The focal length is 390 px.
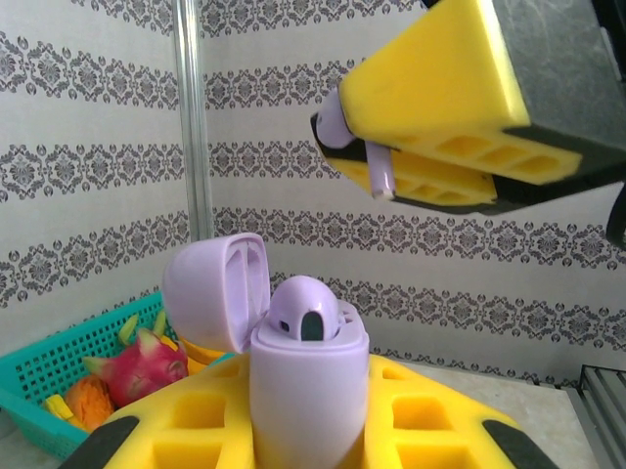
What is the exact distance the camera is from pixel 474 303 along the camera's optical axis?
670mm

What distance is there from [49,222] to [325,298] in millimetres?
599

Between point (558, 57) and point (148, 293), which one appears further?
point (148, 293)

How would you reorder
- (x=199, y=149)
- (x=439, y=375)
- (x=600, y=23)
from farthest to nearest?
(x=199, y=149)
(x=439, y=375)
(x=600, y=23)

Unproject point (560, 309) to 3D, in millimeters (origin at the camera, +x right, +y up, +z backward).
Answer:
(415, -117, -620)

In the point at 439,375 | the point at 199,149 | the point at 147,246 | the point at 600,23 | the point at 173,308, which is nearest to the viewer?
the point at 173,308

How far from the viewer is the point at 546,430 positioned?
48.9 cm

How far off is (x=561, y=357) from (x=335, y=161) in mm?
705

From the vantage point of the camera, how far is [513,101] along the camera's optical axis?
8.0cm

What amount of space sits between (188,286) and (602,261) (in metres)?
0.703

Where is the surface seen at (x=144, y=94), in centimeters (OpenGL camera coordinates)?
(-29.0, 25.7, -68.3)

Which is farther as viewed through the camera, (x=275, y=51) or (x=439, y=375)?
(x=275, y=51)

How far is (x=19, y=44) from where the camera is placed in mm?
488

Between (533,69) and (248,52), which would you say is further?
(248,52)

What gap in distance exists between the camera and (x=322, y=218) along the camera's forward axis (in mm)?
742

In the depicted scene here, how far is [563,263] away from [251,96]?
0.616 m

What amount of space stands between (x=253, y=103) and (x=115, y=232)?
1.134ft

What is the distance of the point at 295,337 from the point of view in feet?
0.201

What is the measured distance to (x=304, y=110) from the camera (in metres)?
0.706

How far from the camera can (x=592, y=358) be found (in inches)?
24.35

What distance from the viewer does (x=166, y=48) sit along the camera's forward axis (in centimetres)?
72.5

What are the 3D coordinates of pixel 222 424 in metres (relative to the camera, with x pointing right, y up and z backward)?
(-0.015, -0.034, -0.069)

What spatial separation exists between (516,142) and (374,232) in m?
0.626
